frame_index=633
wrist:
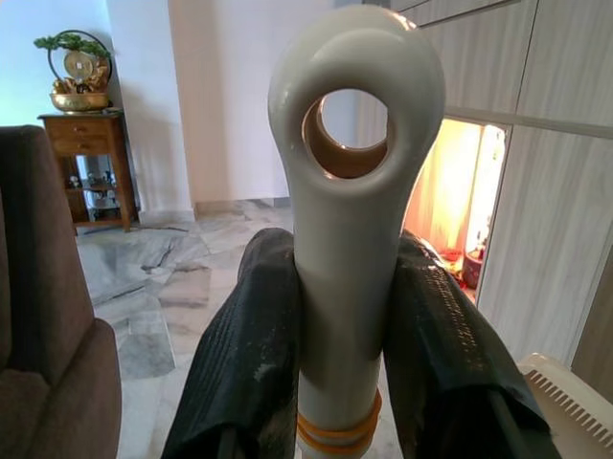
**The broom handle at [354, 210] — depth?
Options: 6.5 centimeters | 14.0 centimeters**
6.5 centimeters

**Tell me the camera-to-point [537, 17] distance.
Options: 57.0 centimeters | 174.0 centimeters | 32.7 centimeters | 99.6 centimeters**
99.6 centimeters

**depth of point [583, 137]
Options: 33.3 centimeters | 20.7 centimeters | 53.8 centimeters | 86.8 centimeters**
86.8 centimeters

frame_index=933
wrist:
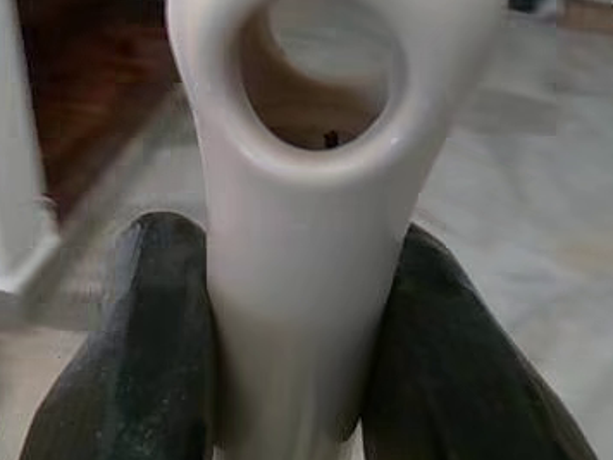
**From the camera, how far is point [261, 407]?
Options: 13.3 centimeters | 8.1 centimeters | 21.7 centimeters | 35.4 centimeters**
8.1 centimeters

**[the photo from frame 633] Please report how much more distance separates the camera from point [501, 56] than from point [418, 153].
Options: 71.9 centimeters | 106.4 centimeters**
106.4 centimeters

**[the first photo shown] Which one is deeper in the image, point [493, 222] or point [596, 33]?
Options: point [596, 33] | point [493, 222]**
point [493, 222]

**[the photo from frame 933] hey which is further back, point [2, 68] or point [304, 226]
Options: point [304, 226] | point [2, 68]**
point [2, 68]

